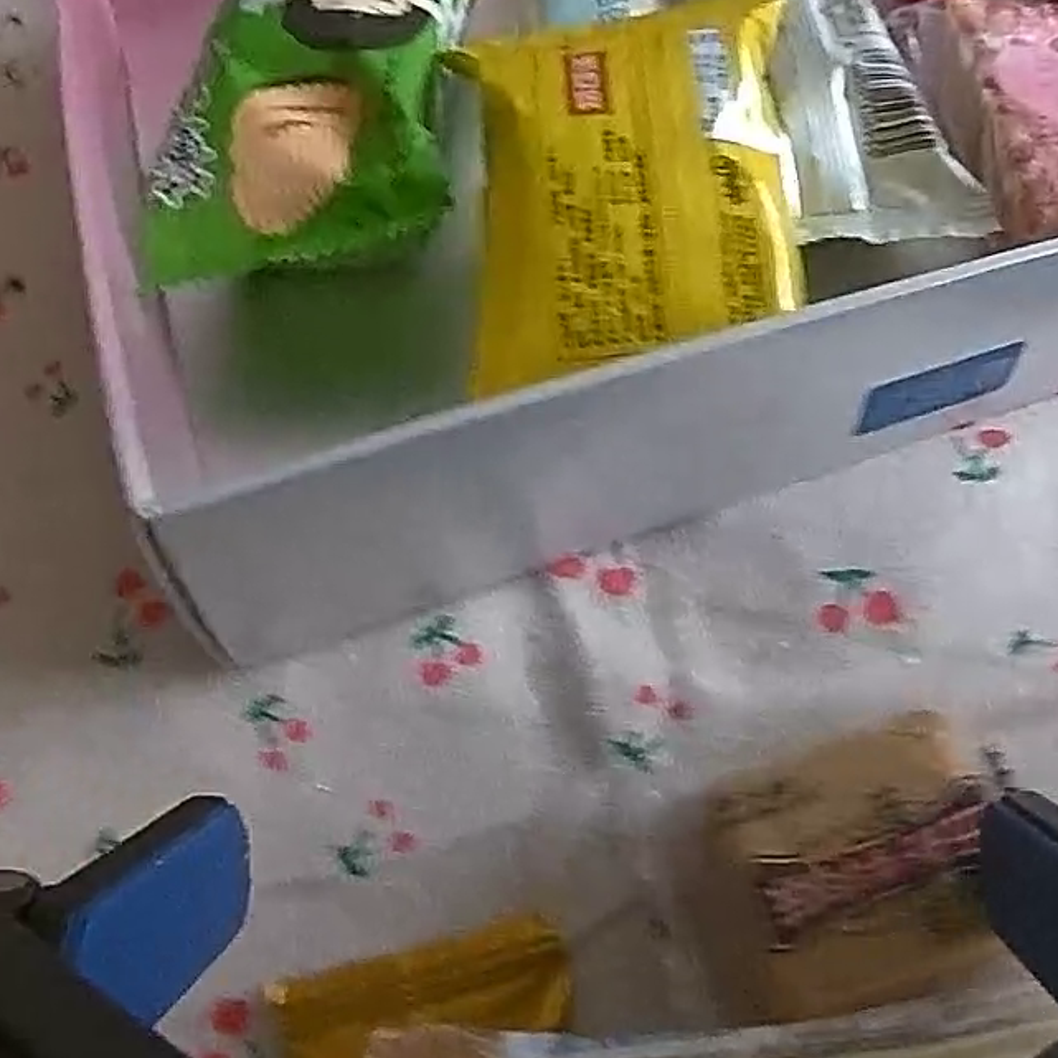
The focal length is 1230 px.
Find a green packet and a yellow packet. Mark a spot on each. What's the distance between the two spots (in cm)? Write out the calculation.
Green packet: at (312, 80), depth ~ 21.1 cm
Yellow packet: at (642, 179), depth ~ 19.9 cm
Gap in the image plane ~ 6.5 cm
Depth gap = 21.1 - 19.9 = 1.2 cm
Straight-line distance = sqrt(gap in the image plane**2 + depth gap**2) = sqrt(6.5**2 + 1.2**2) = 6.6 cm
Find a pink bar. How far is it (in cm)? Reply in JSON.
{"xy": [1055, 113], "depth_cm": 22.5}
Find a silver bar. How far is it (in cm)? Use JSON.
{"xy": [824, 47], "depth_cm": 23.0}
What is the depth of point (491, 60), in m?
0.21
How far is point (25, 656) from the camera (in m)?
0.20
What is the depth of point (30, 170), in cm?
26.3
